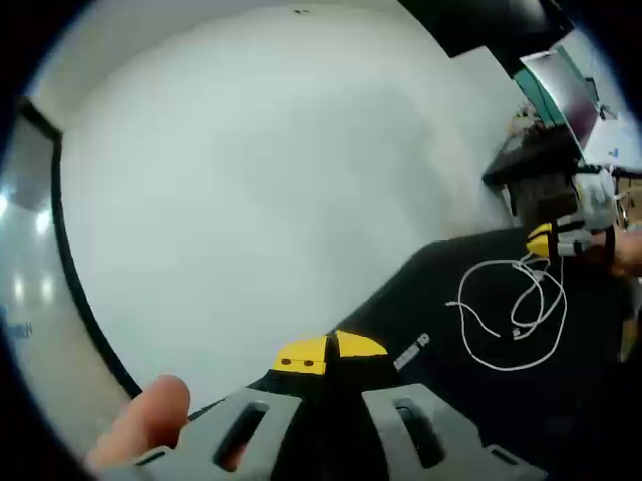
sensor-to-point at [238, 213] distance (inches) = 23
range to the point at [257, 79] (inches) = 24
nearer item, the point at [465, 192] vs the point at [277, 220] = point at [277, 220]
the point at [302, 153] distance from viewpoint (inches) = 25
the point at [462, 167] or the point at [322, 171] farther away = point at [462, 167]
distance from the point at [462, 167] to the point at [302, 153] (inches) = 30
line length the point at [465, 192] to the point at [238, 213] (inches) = 38
